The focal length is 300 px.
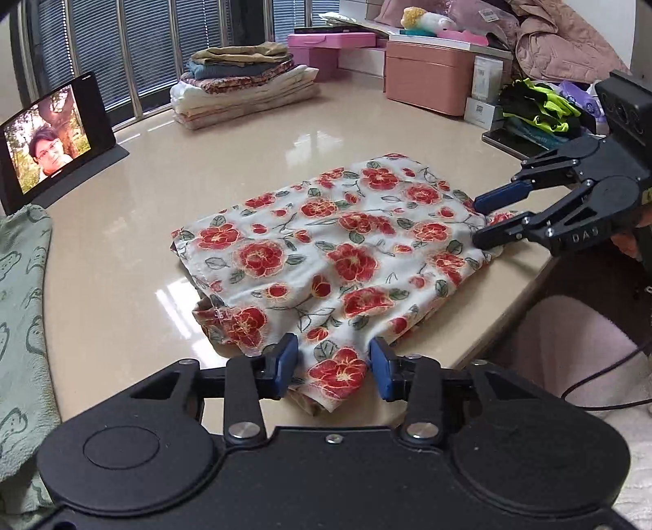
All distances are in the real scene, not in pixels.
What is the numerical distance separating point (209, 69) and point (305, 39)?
34.0 centimetres

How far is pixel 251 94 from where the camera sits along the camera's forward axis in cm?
46.7

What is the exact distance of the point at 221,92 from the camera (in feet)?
1.412

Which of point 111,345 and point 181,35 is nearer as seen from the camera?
point 111,345

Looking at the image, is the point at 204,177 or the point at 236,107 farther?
the point at 236,107

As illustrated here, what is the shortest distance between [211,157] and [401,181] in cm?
25.9

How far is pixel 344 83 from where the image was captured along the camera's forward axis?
0.668 m

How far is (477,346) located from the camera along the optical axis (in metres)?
0.175

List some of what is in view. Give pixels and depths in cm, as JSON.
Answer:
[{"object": "beige tabletop", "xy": [122, 253], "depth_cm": 23.7}, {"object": "floral cloth", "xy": [326, 261], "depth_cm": 19.7}]

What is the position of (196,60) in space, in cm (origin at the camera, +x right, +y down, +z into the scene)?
(-26.6, -39.9, 44.1)

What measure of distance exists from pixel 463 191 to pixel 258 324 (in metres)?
0.250

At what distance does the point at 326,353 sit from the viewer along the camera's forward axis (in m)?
0.150

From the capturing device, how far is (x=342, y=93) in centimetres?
58.9

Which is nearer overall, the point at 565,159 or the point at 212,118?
the point at 565,159

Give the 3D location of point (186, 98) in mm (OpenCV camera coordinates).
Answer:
(-250, -287, 414)

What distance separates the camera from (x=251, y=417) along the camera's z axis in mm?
64

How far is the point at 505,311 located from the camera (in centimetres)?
18.9

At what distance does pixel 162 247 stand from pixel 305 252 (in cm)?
14.0
